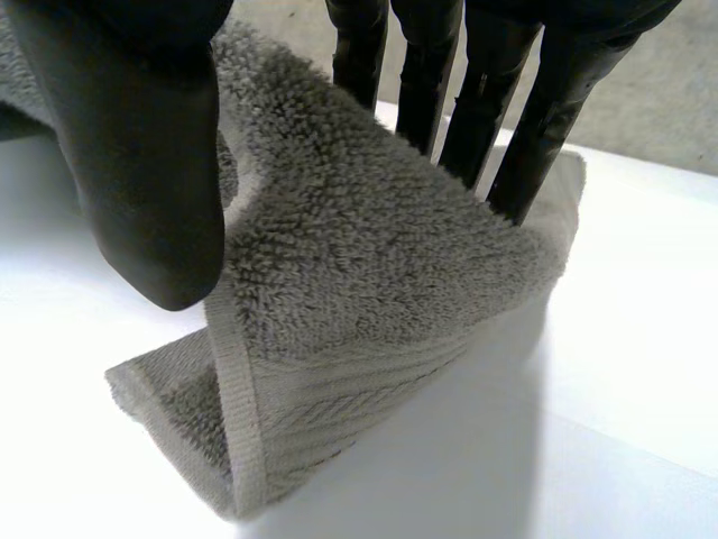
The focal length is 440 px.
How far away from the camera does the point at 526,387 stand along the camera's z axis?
11.00 inches

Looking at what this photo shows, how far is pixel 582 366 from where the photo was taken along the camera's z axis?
295 mm

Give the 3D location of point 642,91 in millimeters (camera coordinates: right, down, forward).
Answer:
(359, -218, 546)

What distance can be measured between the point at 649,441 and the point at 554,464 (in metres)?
0.063

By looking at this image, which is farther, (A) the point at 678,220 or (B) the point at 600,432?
(A) the point at 678,220

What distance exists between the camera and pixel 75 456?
238 mm

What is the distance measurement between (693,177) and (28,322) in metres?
0.685

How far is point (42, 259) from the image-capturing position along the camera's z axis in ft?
1.106

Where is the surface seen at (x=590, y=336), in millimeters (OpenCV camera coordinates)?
(168, 50, 314)

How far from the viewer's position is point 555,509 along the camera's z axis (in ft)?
0.743

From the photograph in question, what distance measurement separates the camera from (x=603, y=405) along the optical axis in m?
0.273

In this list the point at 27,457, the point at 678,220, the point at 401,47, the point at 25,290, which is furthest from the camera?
the point at 401,47

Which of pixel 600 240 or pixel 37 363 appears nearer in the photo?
pixel 37 363

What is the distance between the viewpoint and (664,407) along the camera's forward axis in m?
0.274

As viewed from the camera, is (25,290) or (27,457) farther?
(25,290)

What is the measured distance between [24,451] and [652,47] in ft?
2.321

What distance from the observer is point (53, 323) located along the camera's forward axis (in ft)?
0.977

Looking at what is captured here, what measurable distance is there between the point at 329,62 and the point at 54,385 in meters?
0.612

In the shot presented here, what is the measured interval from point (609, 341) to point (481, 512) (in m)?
0.163

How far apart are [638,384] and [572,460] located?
0.268 ft

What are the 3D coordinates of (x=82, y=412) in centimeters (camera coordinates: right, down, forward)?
(-15.9, 8.6, 25.5)

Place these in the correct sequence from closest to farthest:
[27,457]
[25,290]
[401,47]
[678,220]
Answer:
1. [27,457]
2. [25,290]
3. [678,220]
4. [401,47]

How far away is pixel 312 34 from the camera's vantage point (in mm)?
698
